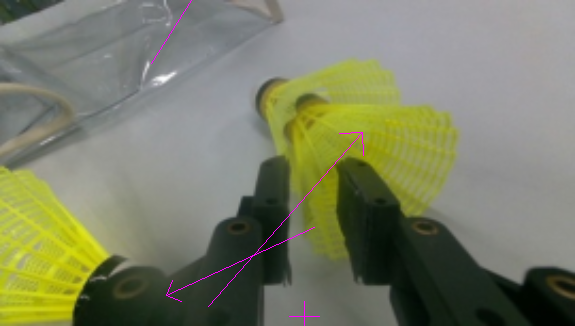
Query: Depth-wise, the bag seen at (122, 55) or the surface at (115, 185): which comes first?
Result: surface at (115, 185)
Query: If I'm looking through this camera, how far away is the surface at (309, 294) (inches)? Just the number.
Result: 4.6
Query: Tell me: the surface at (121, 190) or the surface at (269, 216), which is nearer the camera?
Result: surface at (269, 216)
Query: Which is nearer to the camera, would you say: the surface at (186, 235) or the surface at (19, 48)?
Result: surface at (186, 235)
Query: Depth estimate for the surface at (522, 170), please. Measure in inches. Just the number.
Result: 5.4
